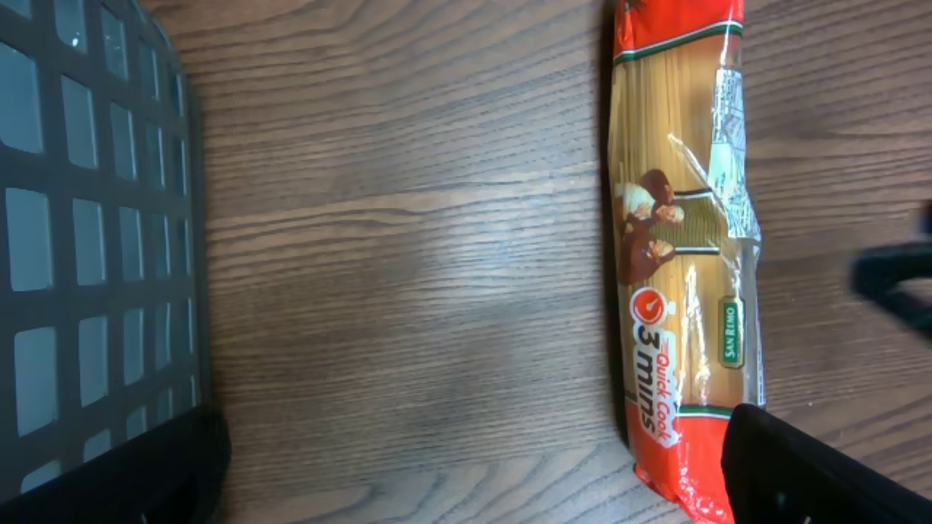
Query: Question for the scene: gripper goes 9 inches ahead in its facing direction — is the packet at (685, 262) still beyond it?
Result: No.
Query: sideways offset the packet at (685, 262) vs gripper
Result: Right: 4.1 inches.
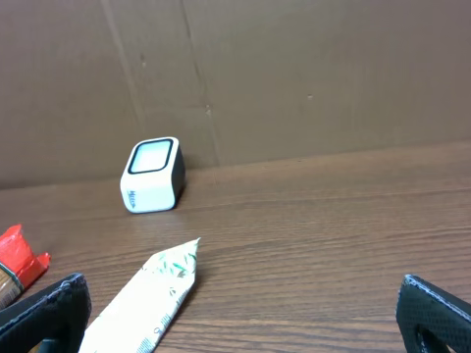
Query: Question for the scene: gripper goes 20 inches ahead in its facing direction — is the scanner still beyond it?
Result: No.
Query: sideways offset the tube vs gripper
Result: Left: 3.7 inches.
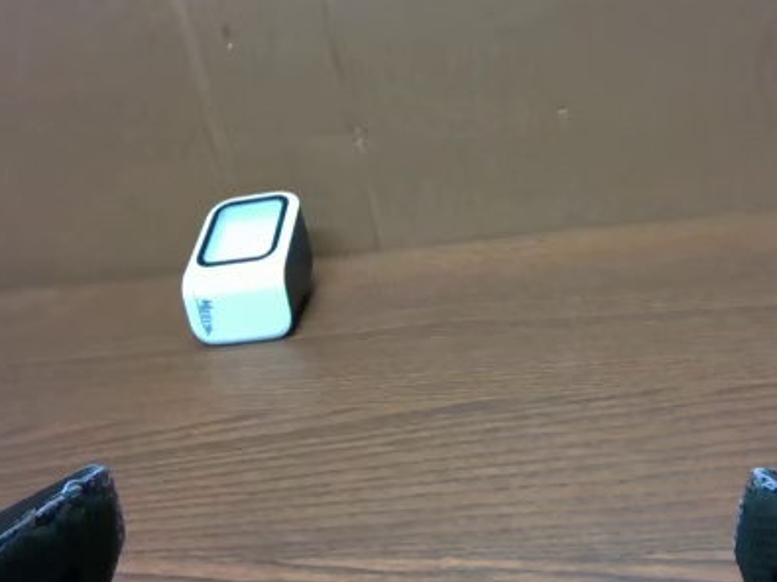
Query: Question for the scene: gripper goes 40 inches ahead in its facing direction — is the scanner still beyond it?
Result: No.
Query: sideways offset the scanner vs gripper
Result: Left: 5.8 inches.
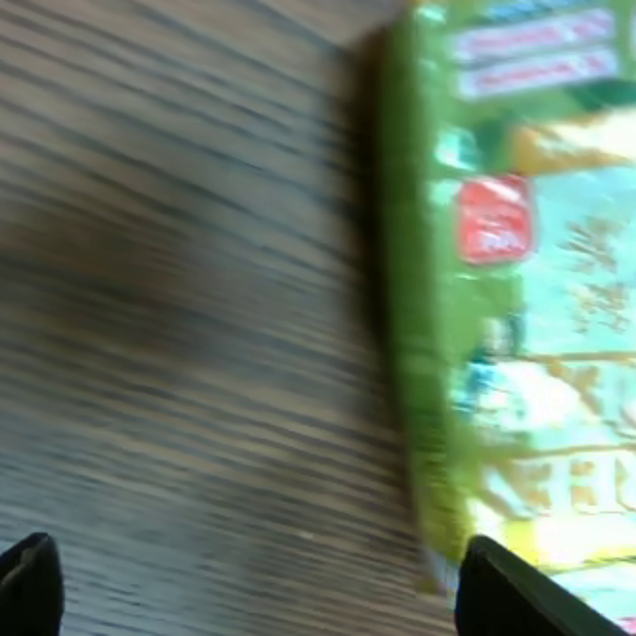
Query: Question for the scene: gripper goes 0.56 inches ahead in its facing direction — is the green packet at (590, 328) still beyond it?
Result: Yes.
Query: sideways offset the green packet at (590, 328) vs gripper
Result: Right: 2.5 inches.
